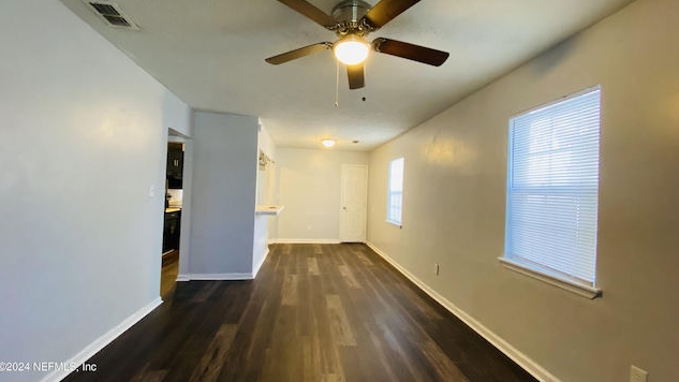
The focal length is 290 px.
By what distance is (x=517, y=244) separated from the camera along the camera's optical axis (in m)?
2.39

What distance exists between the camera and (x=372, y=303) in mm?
3390

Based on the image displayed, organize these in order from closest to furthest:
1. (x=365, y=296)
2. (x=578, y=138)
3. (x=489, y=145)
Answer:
(x=578, y=138), (x=489, y=145), (x=365, y=296)

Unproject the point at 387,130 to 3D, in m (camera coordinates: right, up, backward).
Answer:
(0.80, 1.01, -4.83)

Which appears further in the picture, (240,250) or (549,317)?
(240,250)

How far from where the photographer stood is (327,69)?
8.13 ft

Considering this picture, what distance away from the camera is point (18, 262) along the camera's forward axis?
1.58 meters

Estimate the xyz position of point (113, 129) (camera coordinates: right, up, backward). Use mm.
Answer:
(-1791, 488, -2303)

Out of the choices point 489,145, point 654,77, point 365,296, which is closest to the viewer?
point 654,77

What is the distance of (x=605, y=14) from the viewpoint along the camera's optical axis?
5.40ft

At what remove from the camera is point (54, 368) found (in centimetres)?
183

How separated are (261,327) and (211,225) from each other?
1.86 m

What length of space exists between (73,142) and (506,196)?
3.23 metres

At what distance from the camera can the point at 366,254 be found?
6.08 meters

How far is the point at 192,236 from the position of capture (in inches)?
158

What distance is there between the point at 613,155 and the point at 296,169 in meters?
6.06

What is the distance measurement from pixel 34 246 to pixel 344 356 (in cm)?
212

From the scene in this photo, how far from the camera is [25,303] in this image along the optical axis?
1.63m

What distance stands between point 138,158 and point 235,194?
1.50 m

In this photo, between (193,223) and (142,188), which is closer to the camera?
(142,188)

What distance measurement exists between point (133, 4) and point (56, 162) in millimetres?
1058

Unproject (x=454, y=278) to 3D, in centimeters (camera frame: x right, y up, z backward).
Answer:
(127, -97, -322)

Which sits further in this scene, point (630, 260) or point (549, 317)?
point (549, 317)
